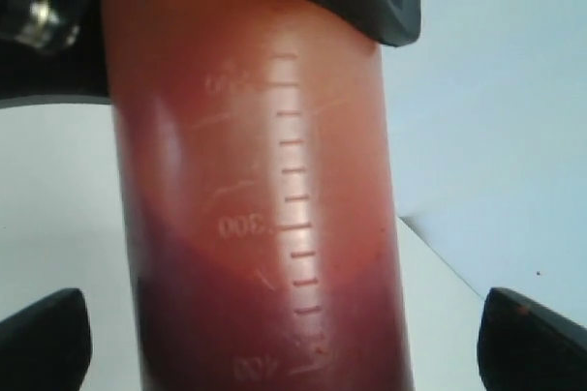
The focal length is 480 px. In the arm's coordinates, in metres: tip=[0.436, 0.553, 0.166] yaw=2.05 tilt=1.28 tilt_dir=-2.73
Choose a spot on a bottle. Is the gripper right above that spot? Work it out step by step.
Bottle: pixel (262, 242)
Going straight down, the gripper lands: below the picture
Error right in the picture ≈ -0.015 m
Error up in the picture ≈ -0.016 m, after correcting for the viewing angle (in raw pixels, the point is above the landing spot)
Picture right, in the arm's axes = (cos(yaw), sin(yaw)) = (cos(2.05), sin(2.05)) = (-0.461, 0.887)
Picture up, in the arm's axes = (-sin(yaw), cos(yaw)) = (-0.887, -0.461)
Move = error right · picture right + error up · picture up = -0.015 · (-0.461, 0.887) + (-0.016) · (-0.887, -0.461) = (0.021, -0.006) m
Goal = tip + move = (0.436, 0.553) + (0.021, -0.006) = (0.457, 0.547) m
Distance to move = √(0.021² + (-0.006)²) = 0.022 m
Lined up (within 0.02 m)? 0.022 ≥ 0.02, so no
